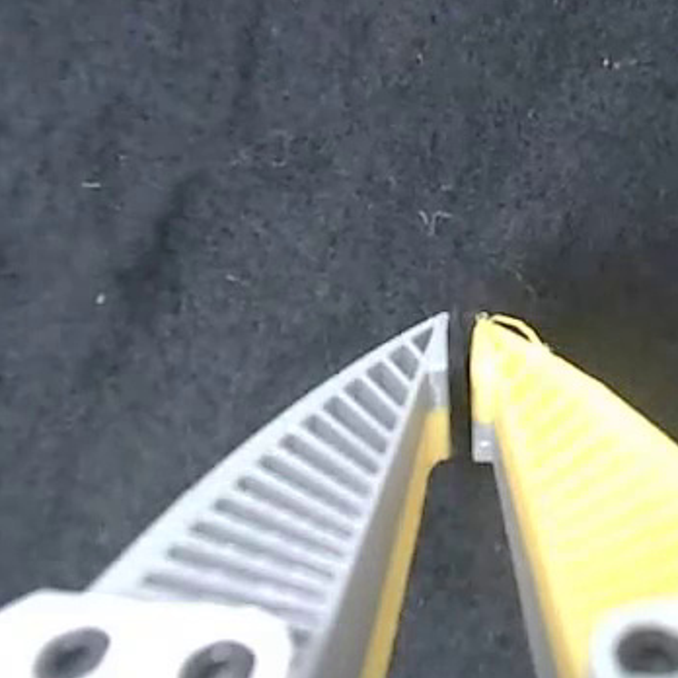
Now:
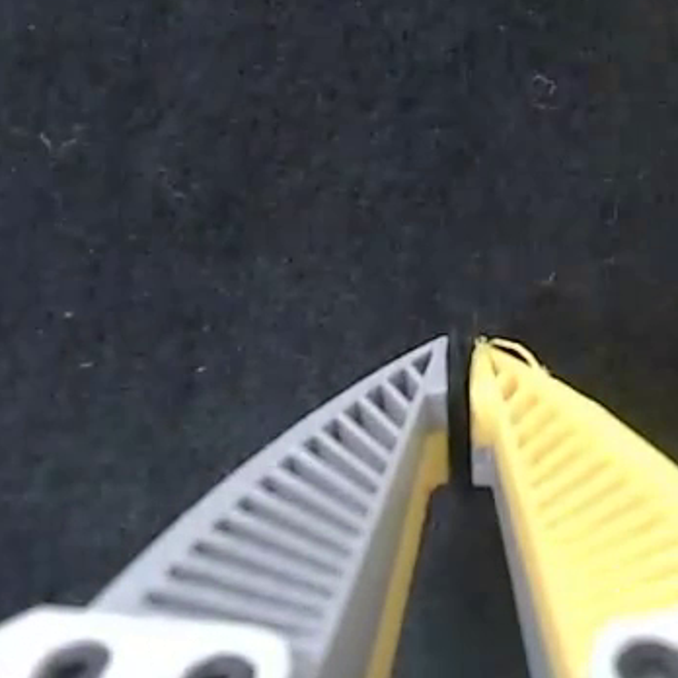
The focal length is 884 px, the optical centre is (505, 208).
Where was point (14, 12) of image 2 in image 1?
[398, 19]
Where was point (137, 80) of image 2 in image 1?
[506, 136]
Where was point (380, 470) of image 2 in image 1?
on the gripper
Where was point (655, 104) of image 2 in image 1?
out of view
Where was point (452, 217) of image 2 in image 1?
out of view
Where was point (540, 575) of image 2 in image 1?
on the gripper
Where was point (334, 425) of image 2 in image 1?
on the gripper
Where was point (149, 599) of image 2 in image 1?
on the gripper
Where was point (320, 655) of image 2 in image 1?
on the gripper
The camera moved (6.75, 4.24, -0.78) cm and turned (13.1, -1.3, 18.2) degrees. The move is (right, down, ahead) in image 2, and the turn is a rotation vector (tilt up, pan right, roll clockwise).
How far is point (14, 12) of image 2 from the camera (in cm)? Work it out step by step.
Same point in image 1: (398, 19)
Lens distortion: small
Corrected for the turn = (398, 19) rotated by (-13.1, 1.3, -18.2) degrees = (399, 259)
Disparity in x = 399 − 14 = 385 px
Pixels from centre = 399 − 505 = -106 px
Depth = (focal length × move right − pixels from centre × move ahead) ÷ disparity = (884 × 6.75 − (-106) × (-0.78)) ÷ 385 = (5967 − 82.68) ÷ 385 = 5884.32 ÷ 385 = 15.3 cm
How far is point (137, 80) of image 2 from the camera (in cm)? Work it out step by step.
Same point in image 1: (506, 136)
Lens distortion: small
Corrected for the turn = (506, 136) rotated by (-13.1, 1.3, -18.2) degrees = (535, 336)
Disparity in x = 535 − 137 = 398 px
Pixels from centre = 535 − 505 = 30 px
Depth = (focal length × move right − pixels from centre × move ahead) ÷ disparity = (884 × 6.75 − 30 × (-0.78)) ÷ 398 = (5967 − (-23.4)) ÷ 398 = 5990.4 ÷ 398 = 15.1 cm
